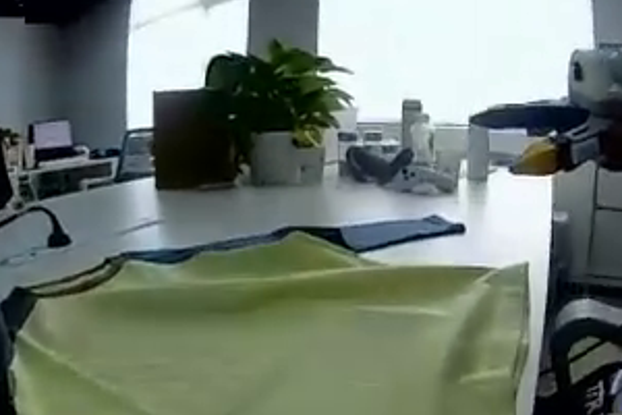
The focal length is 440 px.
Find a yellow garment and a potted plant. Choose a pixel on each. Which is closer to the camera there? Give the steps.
Yellow garment: at (316, 397), depth ≈ 21.4 cm
Potted plant: at (283, 96), depth ≈ 101.4 cm
Compare the depths: 21.4 < 101.4
Closer: yellow garment
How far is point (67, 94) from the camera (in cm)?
428.4
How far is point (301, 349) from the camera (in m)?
0.264
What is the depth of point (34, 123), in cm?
254.2
